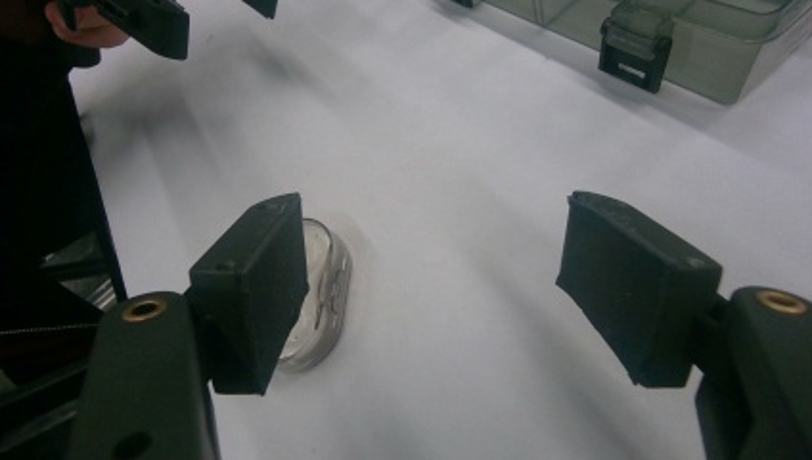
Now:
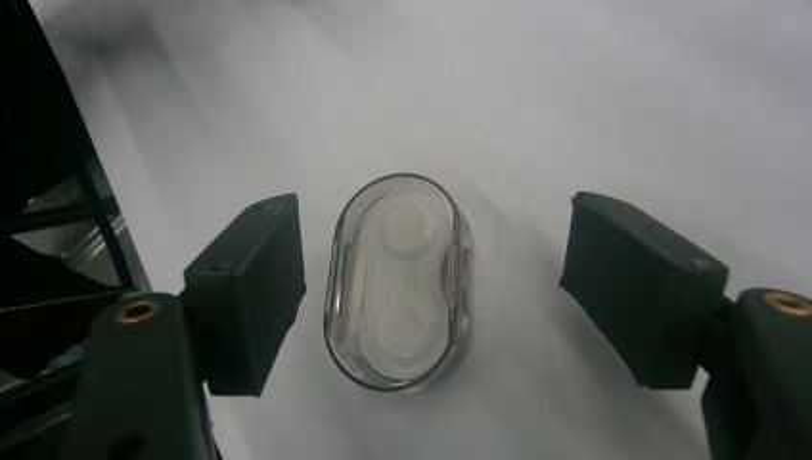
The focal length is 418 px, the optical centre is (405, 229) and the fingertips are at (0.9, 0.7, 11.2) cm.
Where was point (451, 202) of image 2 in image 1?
[331, 237]
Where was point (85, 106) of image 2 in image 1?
[113, 167]
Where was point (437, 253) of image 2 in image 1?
[318, 271]
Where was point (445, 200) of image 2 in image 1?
[325, 236]
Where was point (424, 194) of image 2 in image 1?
[314, 231]
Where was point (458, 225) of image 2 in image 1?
[331, 253]
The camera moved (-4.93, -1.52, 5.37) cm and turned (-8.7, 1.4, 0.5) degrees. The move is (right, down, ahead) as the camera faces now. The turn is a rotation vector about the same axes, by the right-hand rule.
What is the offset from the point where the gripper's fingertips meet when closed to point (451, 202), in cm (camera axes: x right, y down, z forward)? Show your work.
Same point in image 1: (331, 237)
Lens distortion: small
With the camera's turn undone = (331, 237) rotated by (8.7, -1.4, -0.5) degrees = (320, 174)
Parallax in x = 320 - 451 = -131 px
Pixels from centre = 320 - 405 = -85 px
Depth = (focal length * move right - pixels from centre * move ahead) / parallax = (418 * (-4.93) - (-85) * 5.37) / (-131) = (-2060.74 - (-456.45)) / (-131) = -1604.29 / (-131) = 12.2 cm
Right of the camera = (x - centre x) * depth / focal length = (451 - 405) * 12.2 / 418 = 1.3 cm
Down from the camera = (y - centre y) * depth / focal length = (202 - 229) * 12.2 / 418 = -0.8 cm
Offset = (right, down, depth) - fingertips = (1.3, -0.8, 12.2) - (0.9, 0.7, 11.2) = (0.4, -1.5, 1.0) cm
Would closing now pinch that exact spot? maybe
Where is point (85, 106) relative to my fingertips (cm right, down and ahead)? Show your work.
Same point in image 1: (113, 167)
Lens distortion: small
With the camera's turn undone = (113, 167) rotated by (8.7, -1.4, -0.5) degrees = (86, 101)
Parallax in y = 101 - 106 = -5 px, too small to triangulate
Depth by eye: about 24.4 cm
Right of the camera: about -18.9 cm
Down from the camera: about -7.3 cm
Offset = (right, down, depth) - fingertips = (-18.9, -7.3, 24.4) - (0.9, 0.7, 11.2) = (-19.8, -8.0, 13.2) cm
Would closing now pinch that exact spot? no
